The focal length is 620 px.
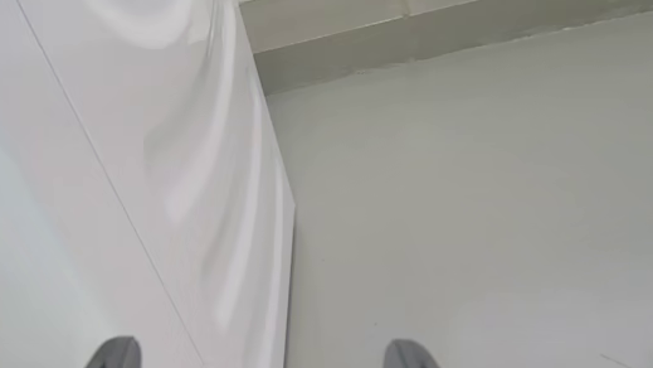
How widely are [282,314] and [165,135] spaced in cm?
29.9

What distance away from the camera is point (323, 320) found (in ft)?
2.123

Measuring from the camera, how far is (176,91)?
0.428 m

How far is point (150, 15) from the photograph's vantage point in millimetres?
402

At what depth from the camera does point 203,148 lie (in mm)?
467

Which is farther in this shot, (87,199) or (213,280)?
(213,280)

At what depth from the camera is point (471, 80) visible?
1008mm

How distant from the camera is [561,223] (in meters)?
0.699

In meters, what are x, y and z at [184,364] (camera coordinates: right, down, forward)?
(-0.084, 0.106, 0.349)

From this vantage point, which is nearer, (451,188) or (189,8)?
(189,8)

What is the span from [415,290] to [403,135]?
1.049 ft

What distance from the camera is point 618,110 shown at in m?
0.851

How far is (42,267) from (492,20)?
3.045 ft

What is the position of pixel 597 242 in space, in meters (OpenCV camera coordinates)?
(0.271, 0.062, 0.664)

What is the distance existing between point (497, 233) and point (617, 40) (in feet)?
1.484

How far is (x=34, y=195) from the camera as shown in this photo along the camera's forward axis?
0.784 ft

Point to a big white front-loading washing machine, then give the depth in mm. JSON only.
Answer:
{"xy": [93, 120], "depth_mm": 295}

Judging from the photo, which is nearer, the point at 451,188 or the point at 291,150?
the point at 451,188
